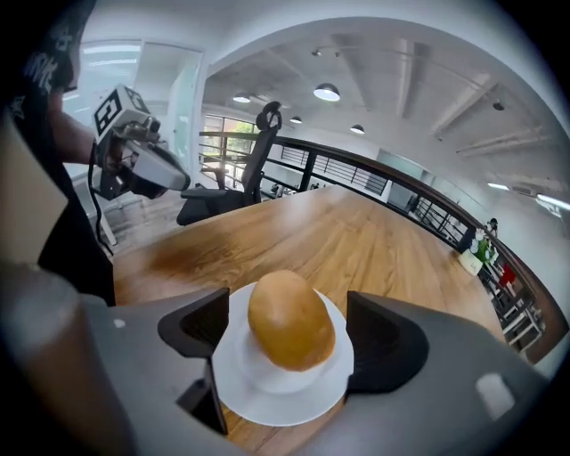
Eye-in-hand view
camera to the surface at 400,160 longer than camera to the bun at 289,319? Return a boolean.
true

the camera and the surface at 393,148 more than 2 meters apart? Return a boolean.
true

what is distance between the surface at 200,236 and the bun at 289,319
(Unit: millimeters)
206 millimeters

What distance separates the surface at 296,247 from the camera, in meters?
0.245 meters

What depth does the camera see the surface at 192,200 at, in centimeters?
90.2 centimeters

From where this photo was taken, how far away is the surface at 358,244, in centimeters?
29.9 centimeters

